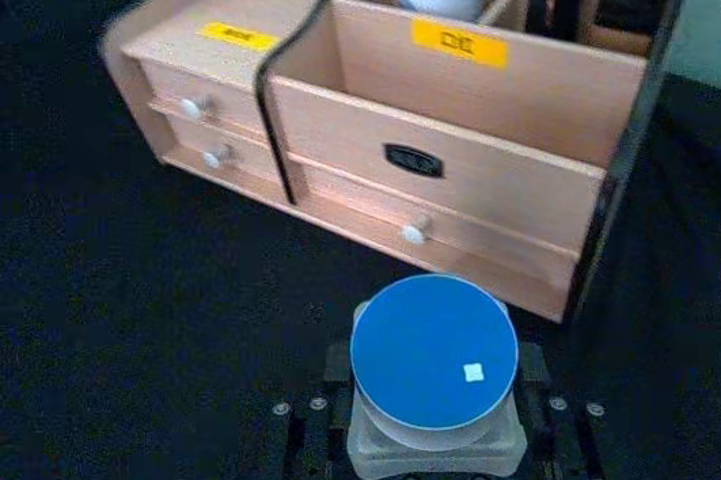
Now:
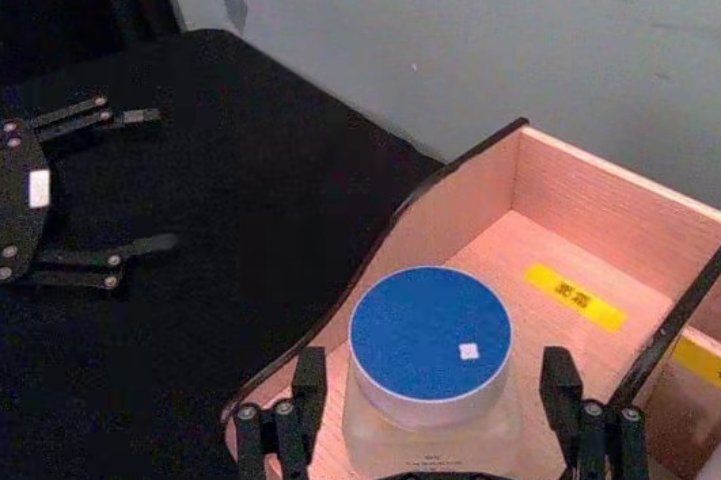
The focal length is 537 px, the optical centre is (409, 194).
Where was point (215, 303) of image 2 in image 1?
[88, 80]
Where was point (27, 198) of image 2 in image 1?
out of view
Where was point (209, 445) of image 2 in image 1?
[105, 147]
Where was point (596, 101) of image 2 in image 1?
out of view
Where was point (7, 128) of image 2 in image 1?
out of view
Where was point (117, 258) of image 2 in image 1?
out of view
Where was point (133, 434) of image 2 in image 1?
[39, 156]
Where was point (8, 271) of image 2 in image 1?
out of view
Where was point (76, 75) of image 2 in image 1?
out of view
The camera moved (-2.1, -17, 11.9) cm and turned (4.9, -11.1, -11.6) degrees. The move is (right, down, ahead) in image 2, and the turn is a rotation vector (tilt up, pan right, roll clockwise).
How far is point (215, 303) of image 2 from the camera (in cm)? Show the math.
Match in image 1: (88, 80)
Lens distortion: small
With the camera's turn undone = (88, 80) rotated by (-4.9, 11.1, 11.6) degrees = (241, 89)
Shift in y = 89 − 303 = -214 px
Pixels from centre = 89 − 194 = -105 px
Depth = (focal length × move down − pixels from centre × move ahead) ÷ shift = (537 × (-17) − (-105) × 11.9) ÷ (-214) = (-9129 − (-1249.5)) ÷ (-214) = -7879.5 ÷ (-214) = 36.8 cm
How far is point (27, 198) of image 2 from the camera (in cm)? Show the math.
Match in image 1: out of view, so can't triangulate
Depth ≈ 24.3 cm
